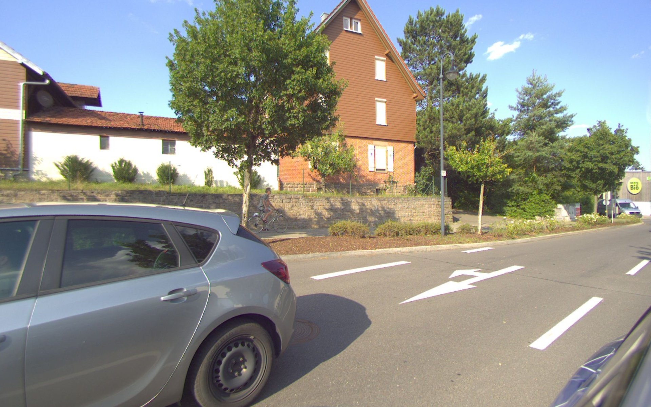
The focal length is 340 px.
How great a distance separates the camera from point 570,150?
76.1 ft

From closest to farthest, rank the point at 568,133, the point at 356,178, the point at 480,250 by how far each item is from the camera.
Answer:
1. the point at 480,250
2. the point at 356,178
3. the point at 568,133

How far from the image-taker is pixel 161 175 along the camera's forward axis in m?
17.1

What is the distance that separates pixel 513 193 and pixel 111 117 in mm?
29419

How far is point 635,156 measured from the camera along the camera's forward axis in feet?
70.8

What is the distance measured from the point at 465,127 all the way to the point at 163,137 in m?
18.5

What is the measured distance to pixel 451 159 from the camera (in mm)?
14132

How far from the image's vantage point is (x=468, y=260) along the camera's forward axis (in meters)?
8.72

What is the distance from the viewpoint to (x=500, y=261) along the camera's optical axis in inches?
338

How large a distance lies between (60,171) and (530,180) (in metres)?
30.5

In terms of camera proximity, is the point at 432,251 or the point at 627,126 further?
the point at 627,126

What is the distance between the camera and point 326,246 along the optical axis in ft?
31.4

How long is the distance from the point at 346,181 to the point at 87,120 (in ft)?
47.1

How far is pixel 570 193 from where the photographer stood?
32397 mm

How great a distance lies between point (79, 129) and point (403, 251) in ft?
52.8

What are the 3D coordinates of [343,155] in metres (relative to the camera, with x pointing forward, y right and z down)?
(18.18, 1.20, -2.27)

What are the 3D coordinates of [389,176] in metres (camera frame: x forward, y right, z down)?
(21.56, 4.39, -1.40)

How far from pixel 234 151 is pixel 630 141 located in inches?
1013

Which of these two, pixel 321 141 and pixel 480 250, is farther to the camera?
pixel 321 141

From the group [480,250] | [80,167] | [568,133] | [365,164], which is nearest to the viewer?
[480,250]

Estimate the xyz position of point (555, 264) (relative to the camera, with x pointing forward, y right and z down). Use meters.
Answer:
(8.25, 5.74, 1.52)

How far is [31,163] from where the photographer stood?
15.4 m

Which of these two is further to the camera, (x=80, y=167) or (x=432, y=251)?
(x=80, y=167)
